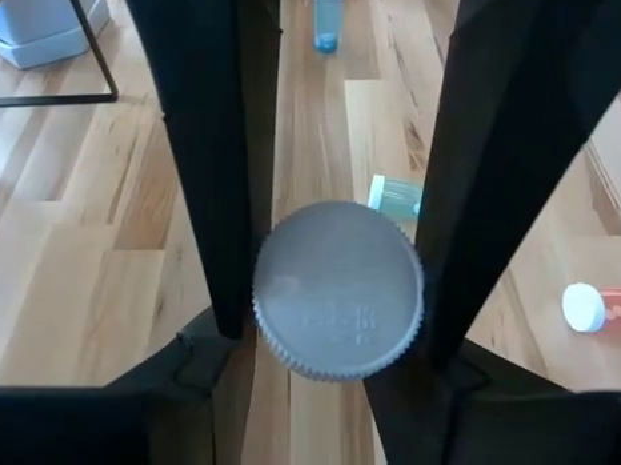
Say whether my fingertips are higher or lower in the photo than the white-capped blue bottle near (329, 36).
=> lower
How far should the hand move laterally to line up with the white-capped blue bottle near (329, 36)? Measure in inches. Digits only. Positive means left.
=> -1.6
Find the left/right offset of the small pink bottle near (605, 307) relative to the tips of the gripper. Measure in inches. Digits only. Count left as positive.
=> -6.9
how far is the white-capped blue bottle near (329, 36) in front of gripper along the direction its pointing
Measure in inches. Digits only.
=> 13.3
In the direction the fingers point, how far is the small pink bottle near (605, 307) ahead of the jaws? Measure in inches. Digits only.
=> 4.4
